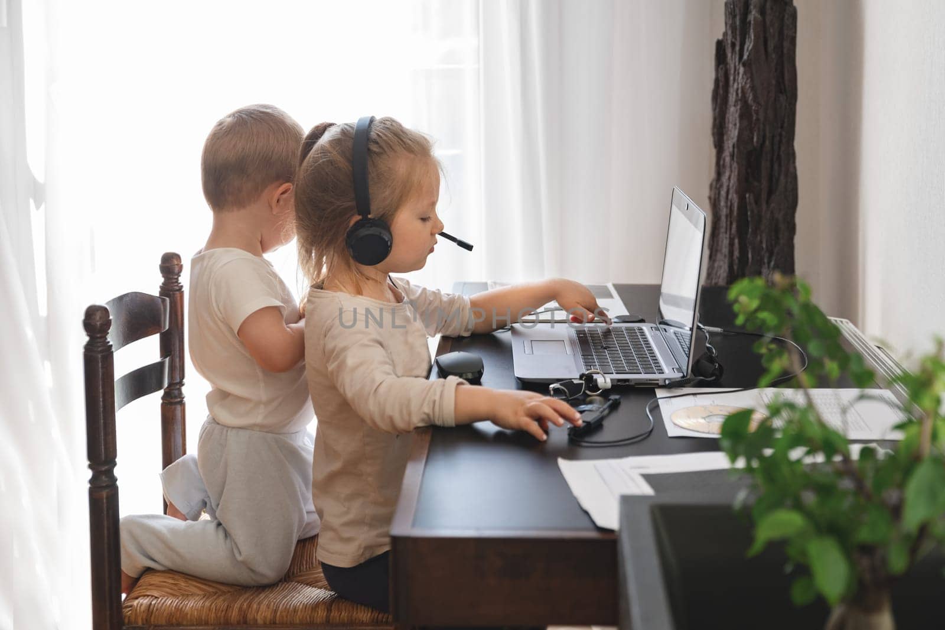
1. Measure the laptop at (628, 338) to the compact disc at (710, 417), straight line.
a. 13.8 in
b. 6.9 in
a. 13.8 in
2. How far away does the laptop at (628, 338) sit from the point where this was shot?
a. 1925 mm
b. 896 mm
a. 1925 mm
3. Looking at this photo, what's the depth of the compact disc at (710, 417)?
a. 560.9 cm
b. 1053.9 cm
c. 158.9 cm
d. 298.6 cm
c. 158.9 cm
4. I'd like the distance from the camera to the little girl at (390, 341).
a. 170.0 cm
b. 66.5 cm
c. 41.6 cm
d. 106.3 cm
a. 170.0 cm
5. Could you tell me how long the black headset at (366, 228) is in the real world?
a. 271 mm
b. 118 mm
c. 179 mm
c. 179 mm
